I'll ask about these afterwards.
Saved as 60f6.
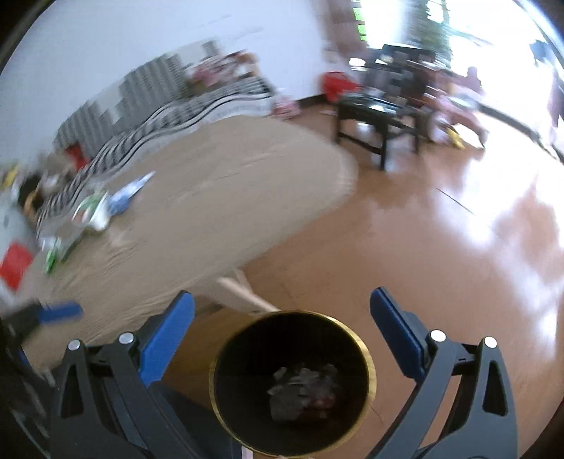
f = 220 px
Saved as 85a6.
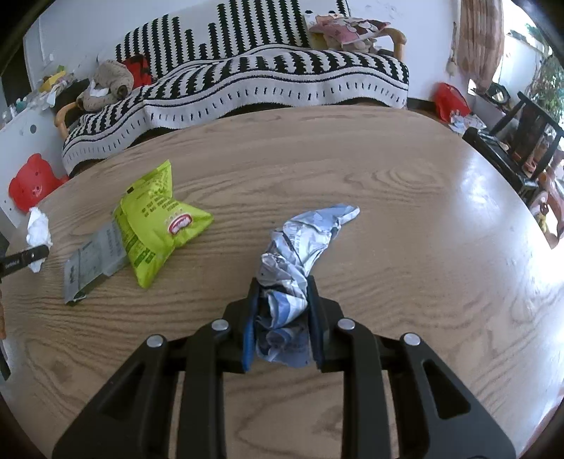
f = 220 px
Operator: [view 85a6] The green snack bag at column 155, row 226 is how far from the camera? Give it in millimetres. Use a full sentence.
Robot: Seen from the camera, the green snack bag at column 155, row 226 lies at a depth of 138 millimeters.
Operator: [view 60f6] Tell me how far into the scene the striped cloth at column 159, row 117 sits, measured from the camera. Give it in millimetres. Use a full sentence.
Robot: Along the camera's viewing axis, the striped cloth at column 159, row 117 is 911 millimeters out.
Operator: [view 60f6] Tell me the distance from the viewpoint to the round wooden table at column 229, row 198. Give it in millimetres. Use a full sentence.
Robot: The z-distance from the camera to the round wooden table at column 229, row 198 is 261 millimeters.
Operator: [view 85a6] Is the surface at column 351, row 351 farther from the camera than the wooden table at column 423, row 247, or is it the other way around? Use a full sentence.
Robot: Between the surface at column 351, row 351 and the wooden table at column 423, row 247, the one lying at greater depth is the wooden table at column 423, row 247.
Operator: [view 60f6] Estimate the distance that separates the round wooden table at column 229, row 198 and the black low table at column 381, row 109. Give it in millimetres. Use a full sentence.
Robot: The distance from the round wooden table at column 229, row 198 to the black low table at column 381, row 109 is 982 millimeters.
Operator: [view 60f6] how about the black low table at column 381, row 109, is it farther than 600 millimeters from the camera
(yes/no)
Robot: Yes
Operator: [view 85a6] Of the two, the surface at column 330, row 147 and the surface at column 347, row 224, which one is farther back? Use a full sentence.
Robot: Of the two, the surface at column 330, row 147 and the surface at column 347, row 224, the farther is the surface at column 330, row 147.
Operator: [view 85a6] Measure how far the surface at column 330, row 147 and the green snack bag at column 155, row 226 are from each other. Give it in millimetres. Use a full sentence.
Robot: In the real scene, the surface at column 330, row 147 and the green snack bag at column 155, row 226 are separated by 197 millimeters, point to point.
